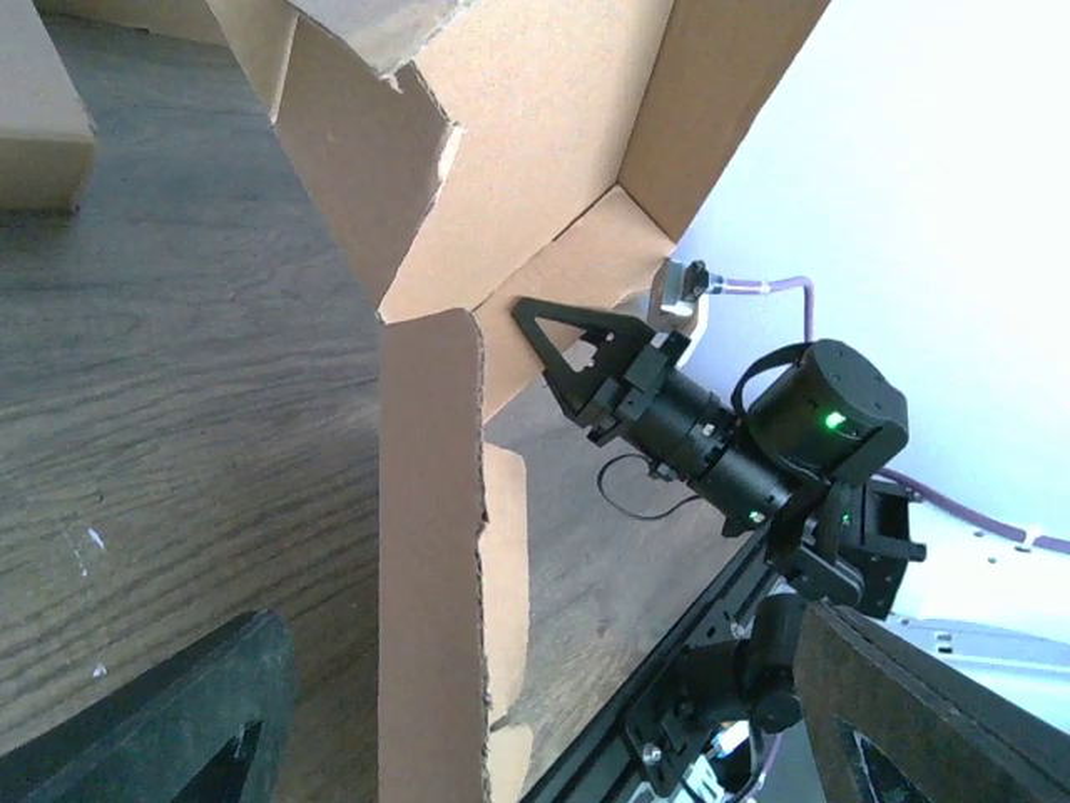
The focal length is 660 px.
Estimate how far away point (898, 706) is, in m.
0.07
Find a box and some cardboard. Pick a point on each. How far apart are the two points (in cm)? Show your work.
Box: pixel (492, 151), depth ≈ 30.3 cm
Cardboard: pixel (45, 126), depth ≈ 32.9 cm
Gap across the image ≈ 23.0 cm
Depth gap = 32.9 - 30.3 = 2.6 cm
Total distance = √(gap across the image² + depth gap²) = √(23.0² + 2.6²) = 23.1 cm
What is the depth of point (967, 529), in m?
0.38
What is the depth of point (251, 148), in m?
0.49
